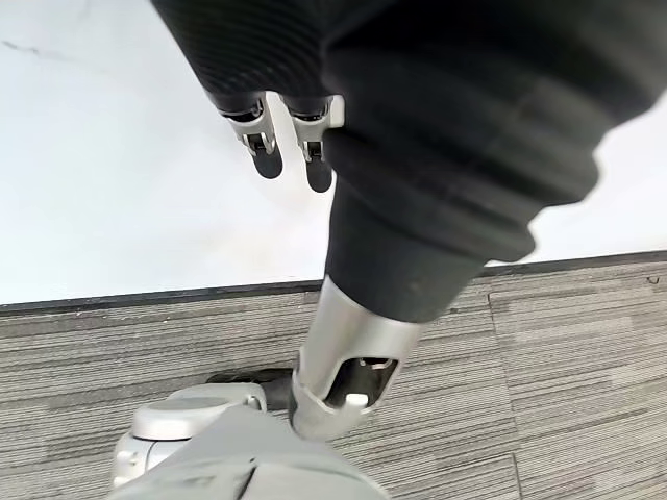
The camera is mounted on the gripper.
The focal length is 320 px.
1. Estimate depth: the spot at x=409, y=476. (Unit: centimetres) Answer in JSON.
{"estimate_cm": 58.1}
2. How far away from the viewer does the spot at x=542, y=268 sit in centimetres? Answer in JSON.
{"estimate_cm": 74.0}
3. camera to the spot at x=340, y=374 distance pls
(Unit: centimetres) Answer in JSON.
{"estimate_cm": 8.2}
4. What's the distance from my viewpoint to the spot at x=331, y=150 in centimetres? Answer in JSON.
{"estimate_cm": 6.3}
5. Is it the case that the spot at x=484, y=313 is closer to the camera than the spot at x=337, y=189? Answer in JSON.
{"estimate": false}
